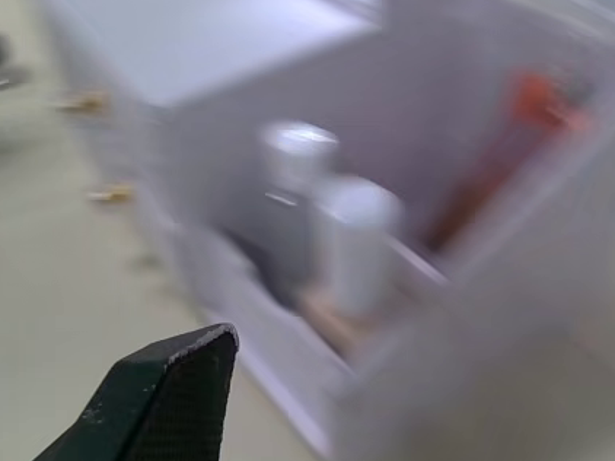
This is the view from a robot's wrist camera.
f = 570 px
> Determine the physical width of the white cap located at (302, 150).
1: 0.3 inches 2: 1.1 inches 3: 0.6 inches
2: 1.1 inches
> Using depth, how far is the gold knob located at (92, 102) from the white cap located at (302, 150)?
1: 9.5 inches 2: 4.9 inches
2: 4.9 inches
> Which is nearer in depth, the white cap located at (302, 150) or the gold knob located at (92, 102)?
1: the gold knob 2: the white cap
2: the white cap
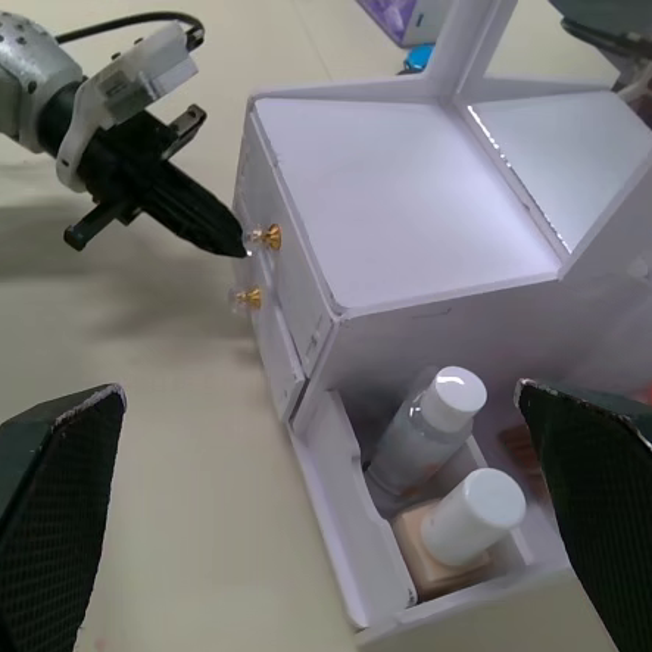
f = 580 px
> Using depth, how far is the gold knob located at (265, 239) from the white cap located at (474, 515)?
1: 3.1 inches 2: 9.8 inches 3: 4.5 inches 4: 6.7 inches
4: 6.7 inches
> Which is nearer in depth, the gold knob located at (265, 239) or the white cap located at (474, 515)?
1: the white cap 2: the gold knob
1: the white cap
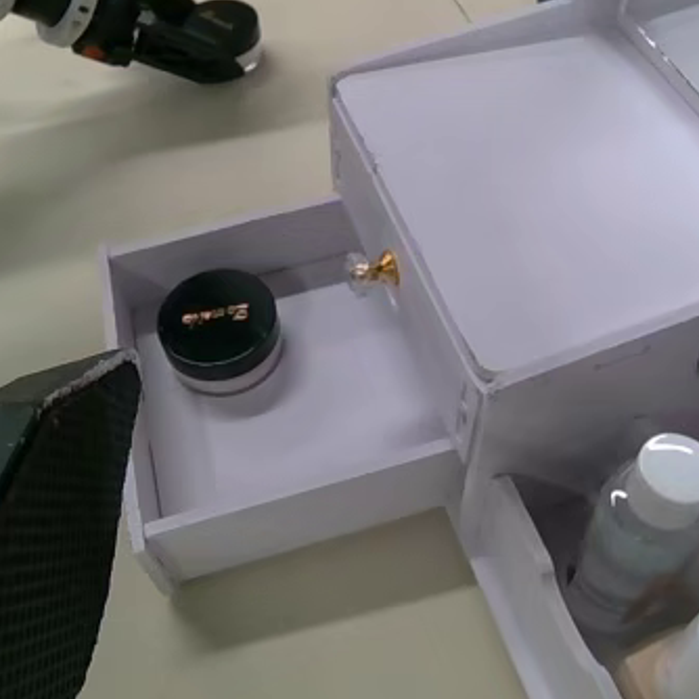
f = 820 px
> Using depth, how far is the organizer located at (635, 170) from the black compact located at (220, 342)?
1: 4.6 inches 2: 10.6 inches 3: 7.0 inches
3: 7.0 inches
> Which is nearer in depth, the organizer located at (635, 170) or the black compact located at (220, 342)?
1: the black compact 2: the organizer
2: the organizer
